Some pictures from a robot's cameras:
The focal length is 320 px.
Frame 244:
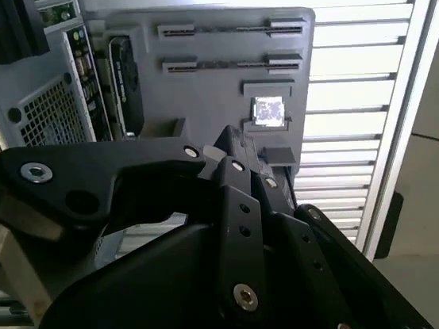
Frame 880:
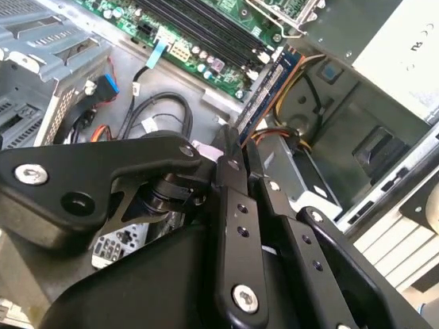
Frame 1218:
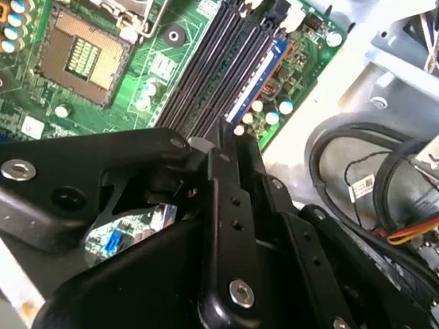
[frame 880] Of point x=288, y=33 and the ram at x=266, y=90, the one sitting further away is point x=288, y=33.
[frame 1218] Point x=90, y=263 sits 69 mm from the camera.
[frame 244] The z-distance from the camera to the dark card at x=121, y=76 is 278 mm.
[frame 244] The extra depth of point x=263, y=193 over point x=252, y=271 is 42 mm.
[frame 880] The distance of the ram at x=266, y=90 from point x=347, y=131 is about 236 mm.
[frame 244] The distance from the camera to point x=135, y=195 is 98 mm.
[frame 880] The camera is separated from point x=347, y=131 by 345 mm.
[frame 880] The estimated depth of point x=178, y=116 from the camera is 380 mm.
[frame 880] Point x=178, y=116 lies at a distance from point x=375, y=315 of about 325 mm.
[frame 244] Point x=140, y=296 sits 62 mm from the camera.
